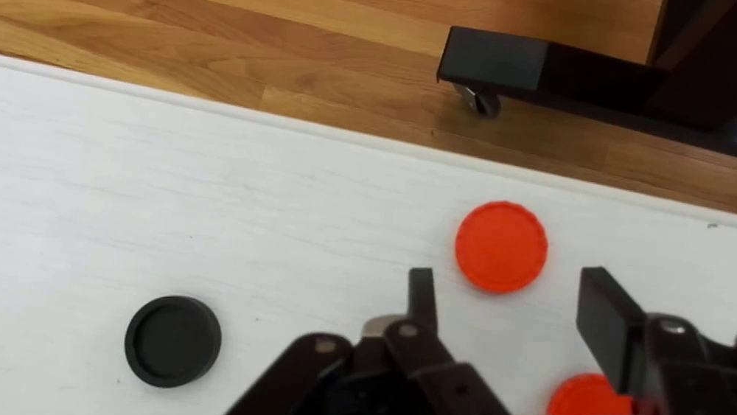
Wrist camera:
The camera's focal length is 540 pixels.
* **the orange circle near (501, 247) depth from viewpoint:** 182 mm
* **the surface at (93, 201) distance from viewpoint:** 209 mm
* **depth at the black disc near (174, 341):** 190 mm
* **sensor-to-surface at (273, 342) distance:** 189 mm
